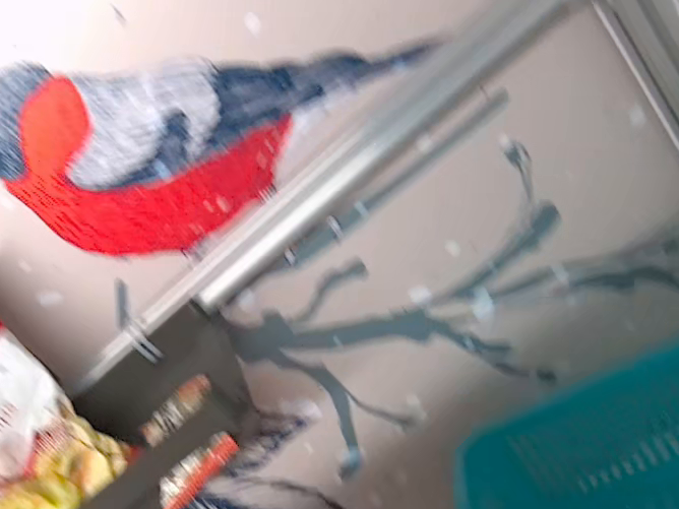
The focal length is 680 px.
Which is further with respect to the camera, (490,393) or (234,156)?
(490,393)

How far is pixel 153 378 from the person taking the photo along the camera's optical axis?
59.4 cm

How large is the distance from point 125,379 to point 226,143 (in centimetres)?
21.6

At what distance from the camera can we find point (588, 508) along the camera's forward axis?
72.7 centimetres

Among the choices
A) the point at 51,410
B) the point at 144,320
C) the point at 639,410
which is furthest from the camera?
the point at 639,410

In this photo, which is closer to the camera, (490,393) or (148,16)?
(148,16)

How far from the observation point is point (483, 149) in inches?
26.13

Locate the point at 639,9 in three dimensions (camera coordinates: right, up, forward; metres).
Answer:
(0.205, 0.163, 0.602)

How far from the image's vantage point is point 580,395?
69.9 centimetres

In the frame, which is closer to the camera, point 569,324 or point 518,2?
point 518,2

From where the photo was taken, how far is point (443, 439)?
0.76 meters

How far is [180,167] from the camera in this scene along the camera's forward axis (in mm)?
589

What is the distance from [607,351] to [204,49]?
1.551 feet

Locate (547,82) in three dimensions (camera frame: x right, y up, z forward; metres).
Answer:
(0.158, 0.128, 0.650)

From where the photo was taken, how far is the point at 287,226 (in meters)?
0.61

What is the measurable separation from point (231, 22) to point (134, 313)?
25.1 centimetres

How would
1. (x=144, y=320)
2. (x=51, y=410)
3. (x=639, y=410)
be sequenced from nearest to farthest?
(x=51, y=410), (x=144, y=320), (x=639, y=410)

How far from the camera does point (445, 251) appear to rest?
692 mm

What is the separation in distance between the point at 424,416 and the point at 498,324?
0.11 meters

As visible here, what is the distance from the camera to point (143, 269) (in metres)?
0.61

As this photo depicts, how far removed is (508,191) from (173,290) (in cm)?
30.8

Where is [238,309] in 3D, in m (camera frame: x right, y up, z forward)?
(-0.101, -0.050, 0.673)

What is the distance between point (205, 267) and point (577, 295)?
0.35 metres
